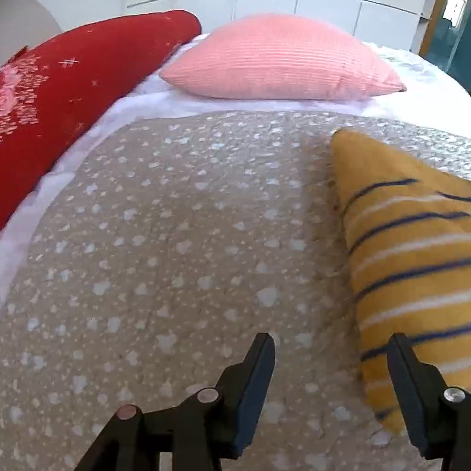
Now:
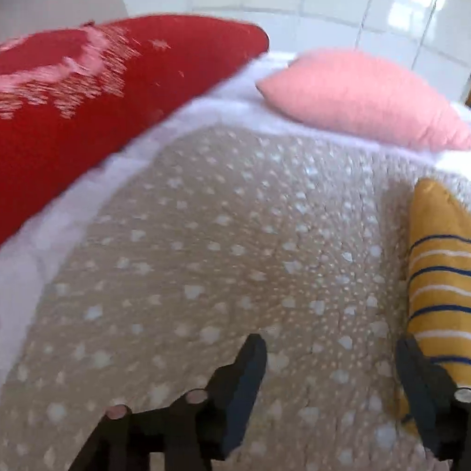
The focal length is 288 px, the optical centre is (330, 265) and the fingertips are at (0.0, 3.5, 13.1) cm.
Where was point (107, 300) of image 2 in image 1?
[42, 310]
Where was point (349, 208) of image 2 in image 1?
[250, 175]
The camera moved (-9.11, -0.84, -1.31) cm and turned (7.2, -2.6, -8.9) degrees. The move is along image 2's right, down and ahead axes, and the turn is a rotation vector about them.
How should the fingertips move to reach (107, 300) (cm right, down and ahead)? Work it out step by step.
Match in image 1: (42, 310)
Lens distortion: too large to triangulate
Depth by eye ≈ 19.4 cm
Right of the camera ≈ -19.5 cm
Down from the camera ≈ 3.1 cm
Offset = (right, down, depth) - fingertips = (-19.5, 3.1, 19.4) - (0.0, 3.5, 13.1) = (-19.5, -0.4, 6.3) cm
Between the fingers? no
